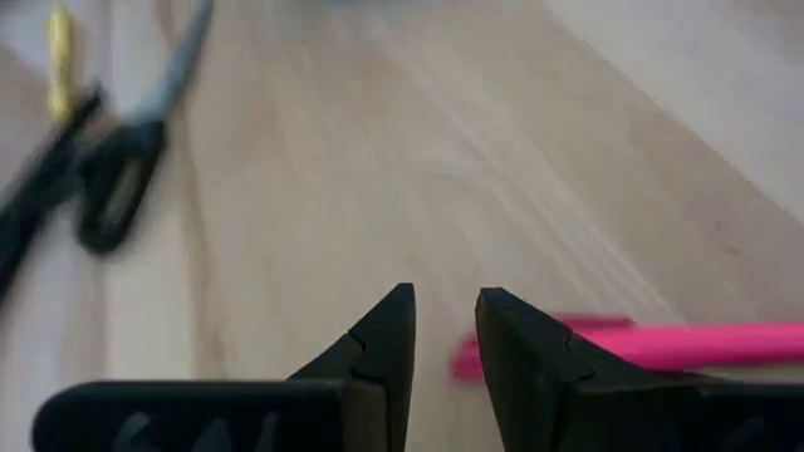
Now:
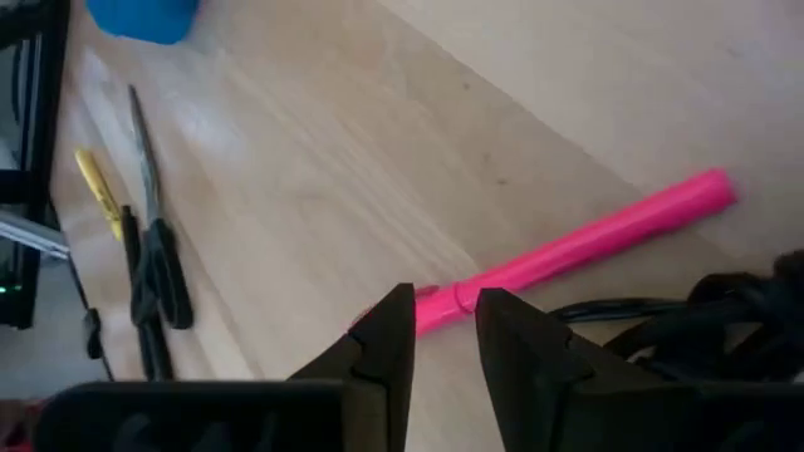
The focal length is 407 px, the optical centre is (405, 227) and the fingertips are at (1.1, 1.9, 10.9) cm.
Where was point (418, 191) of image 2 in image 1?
[617, 223]
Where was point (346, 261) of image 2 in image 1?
[474, 258]
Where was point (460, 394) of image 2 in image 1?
out of view
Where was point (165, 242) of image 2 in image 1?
[151, 142]
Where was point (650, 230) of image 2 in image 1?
out of view
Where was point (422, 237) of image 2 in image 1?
[606, 269]
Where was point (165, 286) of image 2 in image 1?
[106, 187]
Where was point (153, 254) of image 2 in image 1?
[120, 148]
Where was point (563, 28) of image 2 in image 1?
out of view
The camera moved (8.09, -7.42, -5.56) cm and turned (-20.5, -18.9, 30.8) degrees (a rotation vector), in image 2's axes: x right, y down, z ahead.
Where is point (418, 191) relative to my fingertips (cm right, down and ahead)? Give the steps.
Match in image 1: (617, 223)
Lens distortion: small
Without the rotation = (617, 223) rotated by (20.5, 18.9, -30.8) degrees = (780, -160)
Parallax in x = 780 - 418 = 362 px
Pixels from centre = 780 - 405 = 375 px
Depth = (focal length × move right - pixels from centre × move ahead) / parallax = (407 × 8.09 - 375 × (-5.56)) / 362 = (3292.63 - (-2085)) / 362 = 5377.63 / 362 = 14.9 cm
Right of the camera = (x - centre x) × depth / focal length = (418 - 405) × 14.9 / 407 = 0.5 cm
Down from the camera = (y - centre y) × depth / focal length = (191 - 227) × 14.9 / 407 = -1.3 cm
From the fingertips = (right, down, depth) - fingertips = (0.5, -1.3, 14.9) - (1.1, 1.9, 10.9) = (-0.6, -3.2, 4.0) cm
Is that point where the fingertips would close? no
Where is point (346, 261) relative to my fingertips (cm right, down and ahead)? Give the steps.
Match in image 1: (474, 258)
Lens distortion: small
Without the rotation = (474, 258) rotated by (20.5, 18.9, -30.8) degrees = (594, 21)
Parallax in x = 594 - 346 = 248 px
Pixels from centre = 594 - 405 = 189 px
Depth = (focal length × move right - pixels from centre × move ahead) / parallax = (407 × 8.09 - 189 × (-5.56)) / 248 = (3292.63 - (-1050.84)) / 248 = 4343.47 / 248 = 17.5 cm
Right of the camera = (x - centre x) × depth / focal length = (346 - 405) × 17.5 / 407 = -2.5 cm
Down from the camera = (y - centre y) × depth / focal length = (261 - 227) × 17.5 / 407 = 1.5 cm
From the fingertips = (right, down, depth) - fingertips = (-2.5, 1.5, 17.5) - (1.1, 1.9, 10.9) = (-3.6, -0.4, 6.6) cm
Is that point where the fingertips would close? no
